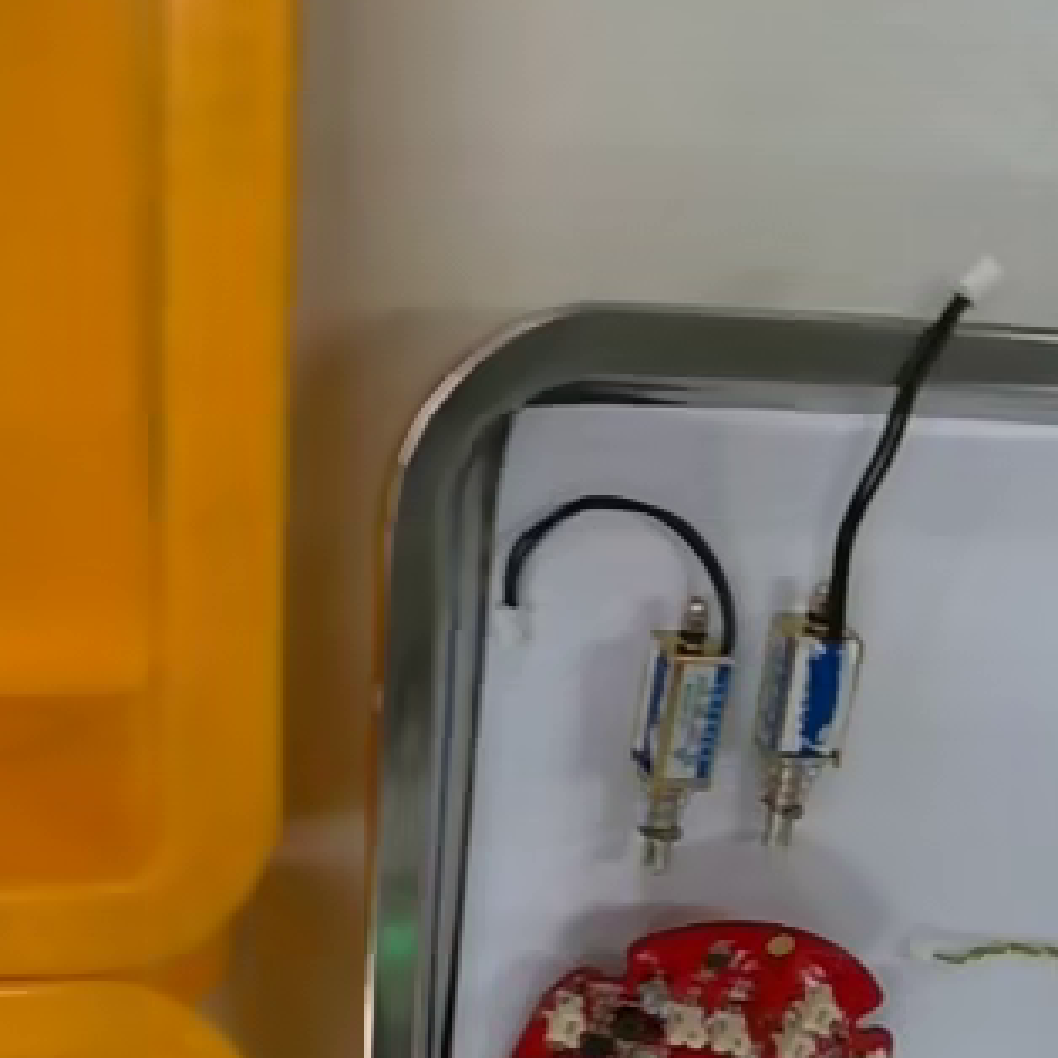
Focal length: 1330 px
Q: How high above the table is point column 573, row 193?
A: 0.000 meters
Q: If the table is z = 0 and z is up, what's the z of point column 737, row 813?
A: 0.000 meters
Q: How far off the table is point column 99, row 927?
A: 0.064 meters
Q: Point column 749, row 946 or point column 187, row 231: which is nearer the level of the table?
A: point column 749, row 946
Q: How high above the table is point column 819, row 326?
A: 0.031 meters
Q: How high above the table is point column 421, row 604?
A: 0.026 meters
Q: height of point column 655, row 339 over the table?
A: 0.029 meters
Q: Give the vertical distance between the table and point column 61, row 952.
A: 0.065 meters
